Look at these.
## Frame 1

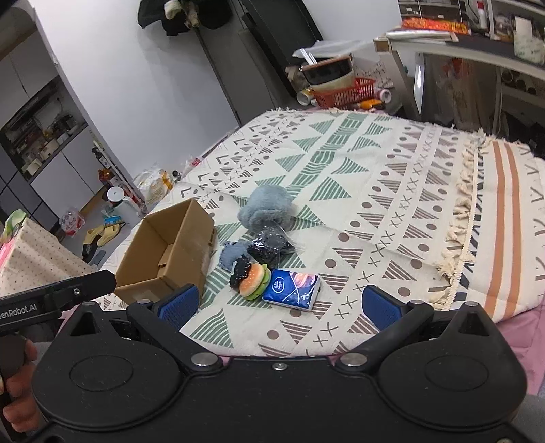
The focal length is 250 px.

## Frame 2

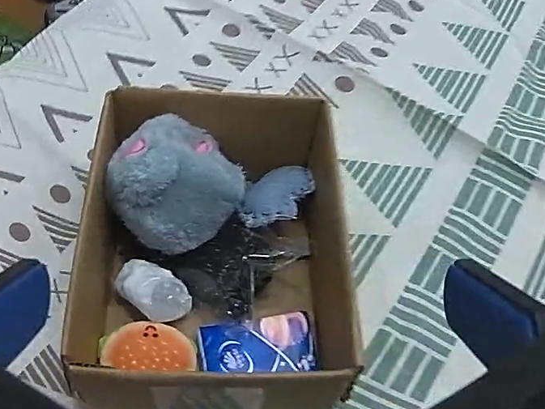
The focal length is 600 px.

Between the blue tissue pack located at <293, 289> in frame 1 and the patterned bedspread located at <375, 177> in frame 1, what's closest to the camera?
the blue tissue pack

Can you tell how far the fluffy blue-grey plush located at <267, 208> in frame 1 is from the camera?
roughly 42.4 centimetres

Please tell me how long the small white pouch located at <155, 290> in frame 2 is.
roughly 5.3 centimetres

